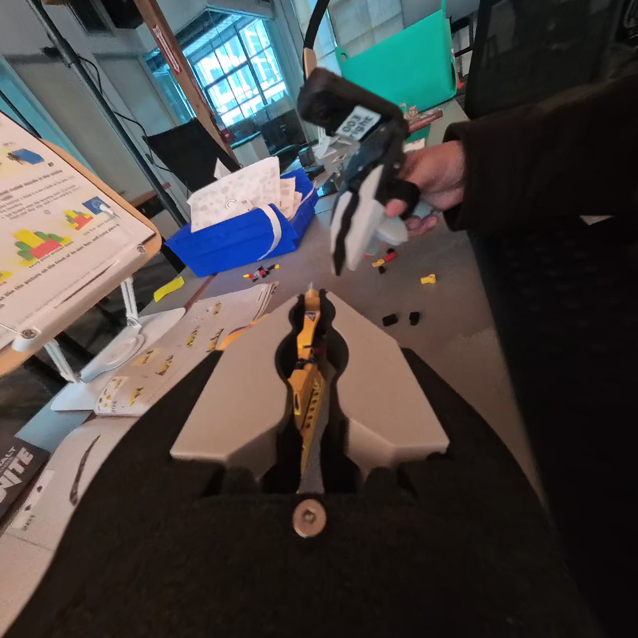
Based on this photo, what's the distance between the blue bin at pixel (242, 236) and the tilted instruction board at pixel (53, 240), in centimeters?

28.0 centimeters

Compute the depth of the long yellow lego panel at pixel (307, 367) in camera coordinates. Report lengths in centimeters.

25.0 centimeters

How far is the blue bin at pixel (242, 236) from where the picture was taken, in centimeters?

55.7 centimeters

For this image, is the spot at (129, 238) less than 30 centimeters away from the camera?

no

